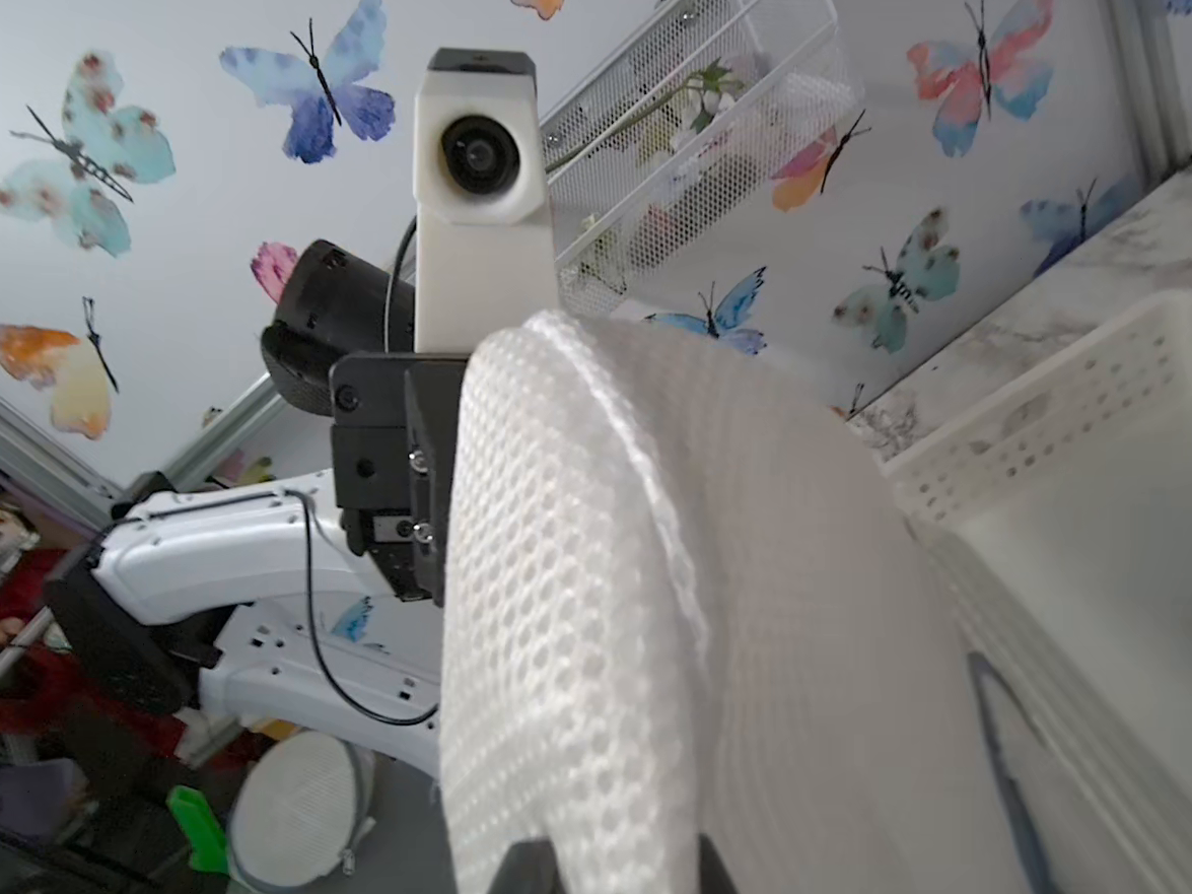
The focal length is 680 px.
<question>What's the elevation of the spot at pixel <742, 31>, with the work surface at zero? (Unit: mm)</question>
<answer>352</answer>
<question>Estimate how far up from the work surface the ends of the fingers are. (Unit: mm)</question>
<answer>368</answer>
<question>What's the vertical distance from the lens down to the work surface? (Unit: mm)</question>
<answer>447</answer>
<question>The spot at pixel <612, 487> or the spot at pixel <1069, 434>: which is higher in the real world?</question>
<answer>spot at pixel <612, 487></answer>
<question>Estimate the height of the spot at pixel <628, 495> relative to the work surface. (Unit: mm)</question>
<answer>402</answer>
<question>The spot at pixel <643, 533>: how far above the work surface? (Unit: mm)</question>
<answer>399</answer>
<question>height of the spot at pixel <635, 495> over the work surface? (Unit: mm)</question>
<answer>402</answer>
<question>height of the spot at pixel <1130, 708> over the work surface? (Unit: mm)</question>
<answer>0</answer>
